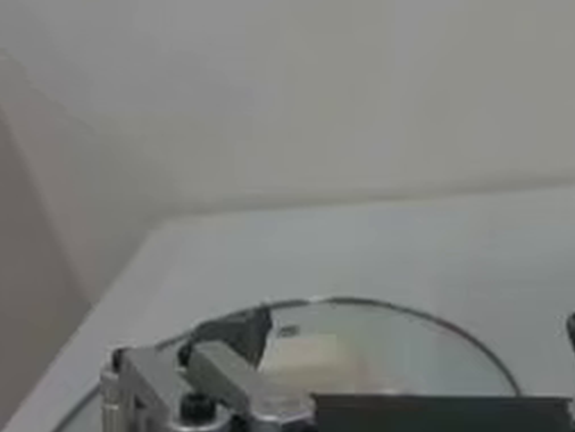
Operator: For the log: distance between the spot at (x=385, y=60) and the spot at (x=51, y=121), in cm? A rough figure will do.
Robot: Close to 32 cm.
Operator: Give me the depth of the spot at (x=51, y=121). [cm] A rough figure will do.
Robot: About 73 cm.
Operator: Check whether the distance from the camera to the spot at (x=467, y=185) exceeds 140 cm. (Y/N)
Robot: N
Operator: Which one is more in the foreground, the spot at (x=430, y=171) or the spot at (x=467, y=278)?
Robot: Pretty sure it's the spot at (x=467, y=278).
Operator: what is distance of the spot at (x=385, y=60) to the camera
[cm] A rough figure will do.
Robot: About 63 cm.
